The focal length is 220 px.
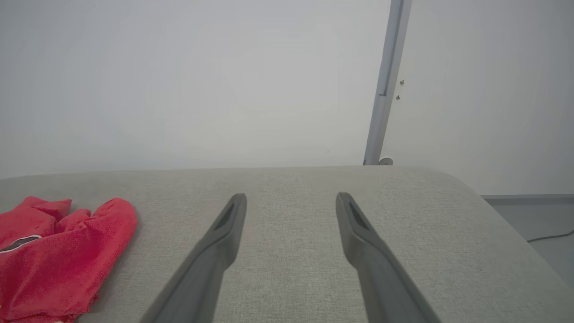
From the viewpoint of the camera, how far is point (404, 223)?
0.306 meters

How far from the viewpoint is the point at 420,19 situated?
0.478 m

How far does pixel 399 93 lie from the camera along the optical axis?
1.889 ft

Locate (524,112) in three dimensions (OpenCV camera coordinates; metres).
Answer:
(0.685, -0.145, 0.604)

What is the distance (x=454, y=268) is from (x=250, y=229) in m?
0.248

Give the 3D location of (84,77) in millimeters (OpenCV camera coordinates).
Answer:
(-467, -196, 492)

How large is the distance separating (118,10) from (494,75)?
2.903ft

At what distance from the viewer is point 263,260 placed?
25.9 centimetres

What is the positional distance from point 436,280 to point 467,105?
56.9 cm

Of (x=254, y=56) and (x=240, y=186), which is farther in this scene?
(x=254, y=56)

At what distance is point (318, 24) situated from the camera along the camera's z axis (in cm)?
46.0

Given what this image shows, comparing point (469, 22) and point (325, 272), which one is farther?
point (469, 22)

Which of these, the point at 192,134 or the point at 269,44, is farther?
the point at 192,134

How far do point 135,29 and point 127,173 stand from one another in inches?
11.74

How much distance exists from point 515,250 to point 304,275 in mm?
272

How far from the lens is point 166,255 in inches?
10.59

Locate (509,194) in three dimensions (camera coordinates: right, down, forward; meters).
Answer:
(0.811, 0.117, 0.775)

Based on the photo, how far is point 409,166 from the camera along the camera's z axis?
45.0 cm

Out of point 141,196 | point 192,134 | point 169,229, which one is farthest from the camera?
point 192,134

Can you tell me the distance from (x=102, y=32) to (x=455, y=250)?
2.375 ft

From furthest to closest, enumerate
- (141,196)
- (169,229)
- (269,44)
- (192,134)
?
(192,134) → (269,44) → (141,196) → (169,229)

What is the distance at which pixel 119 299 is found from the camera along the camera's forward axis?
227 mm

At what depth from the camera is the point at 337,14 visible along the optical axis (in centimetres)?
45.1
